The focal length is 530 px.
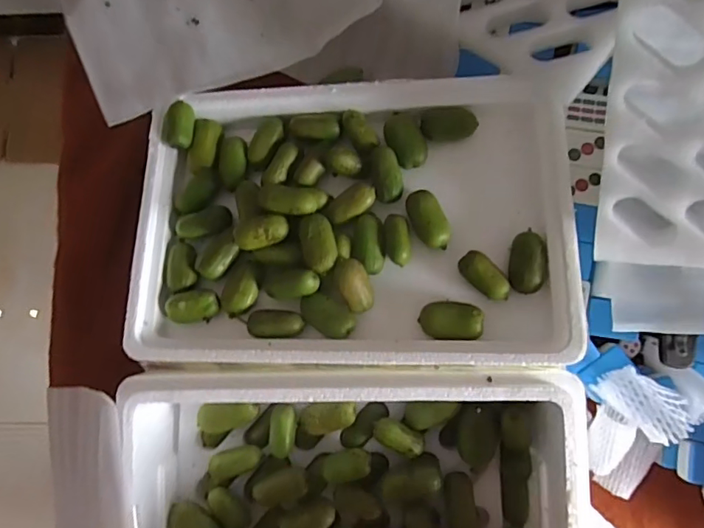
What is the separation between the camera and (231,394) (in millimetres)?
374

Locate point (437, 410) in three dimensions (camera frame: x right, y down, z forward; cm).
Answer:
(6.6, 11.3, 40.7)

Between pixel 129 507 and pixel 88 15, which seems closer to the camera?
pixel 129 507

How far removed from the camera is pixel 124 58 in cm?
46.8

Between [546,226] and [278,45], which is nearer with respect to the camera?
[546,226]

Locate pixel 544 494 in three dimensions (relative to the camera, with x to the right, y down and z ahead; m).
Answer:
(0.149, 0.178, 0.406)

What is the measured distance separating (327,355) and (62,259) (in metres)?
0.29

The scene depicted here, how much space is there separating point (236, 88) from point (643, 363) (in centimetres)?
42.9

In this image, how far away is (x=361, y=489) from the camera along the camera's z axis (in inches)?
16.99

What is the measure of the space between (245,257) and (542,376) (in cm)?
24.4

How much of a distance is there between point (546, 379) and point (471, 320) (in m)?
0.07

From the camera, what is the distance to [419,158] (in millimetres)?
433

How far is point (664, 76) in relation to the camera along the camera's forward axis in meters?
0.31

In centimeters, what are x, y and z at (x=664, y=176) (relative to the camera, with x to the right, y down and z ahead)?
(20.2, -5.7, 34.1)

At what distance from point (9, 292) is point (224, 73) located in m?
0.93

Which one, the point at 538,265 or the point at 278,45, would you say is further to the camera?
the point at 278,45

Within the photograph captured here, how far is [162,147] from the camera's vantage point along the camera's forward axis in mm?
459

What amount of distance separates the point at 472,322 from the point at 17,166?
1126 millimetres

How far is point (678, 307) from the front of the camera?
15.42 inches

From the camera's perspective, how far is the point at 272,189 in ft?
1.35

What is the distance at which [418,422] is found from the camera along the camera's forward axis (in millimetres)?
415
